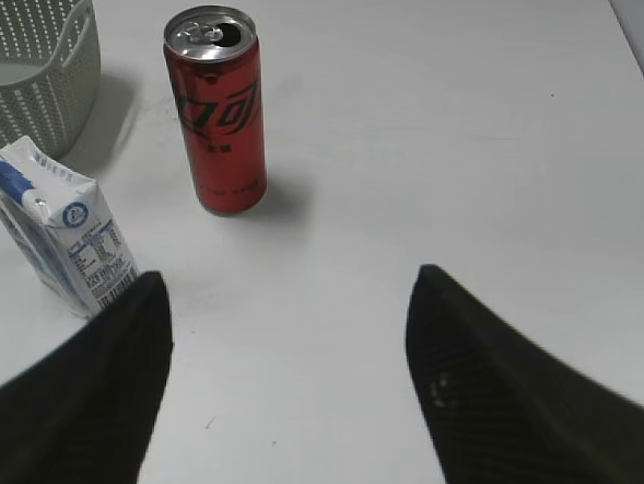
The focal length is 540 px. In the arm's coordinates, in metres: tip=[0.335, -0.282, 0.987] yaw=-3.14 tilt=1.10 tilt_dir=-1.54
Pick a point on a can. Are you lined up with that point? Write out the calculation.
Can: at (212, 45)
Where the gripper would land if lowered straight down: below the picture
Error right in the picture ≈ -0.043 m
Error up in the picture ≈ 0.195 m
Picture right, in the arm's axes = (cos(yaw), sin(yaw)) = (cos(-3.14), sin(-3.14)) = (-1.000, -0.002)
Picture up, in the arm's axes = (-sin(yaw), cos(yaw)) = (0.002, -1.000)
Move = error right × picture right + error up × picture up = -0.043 × (-1.000, -0.002) + 0.195 × (0.002, -1.000) = (0.043, -0.195) m
Goal = tip + move = (0.335, -0.282) + (0.043, -0.195) = (0.378, -0.477) m
Length of the move = √(0.043² + (-0.195)²) = 0.200 m
Lined up (within 0.02 m)? 0.200 ≥ 0.02, so no
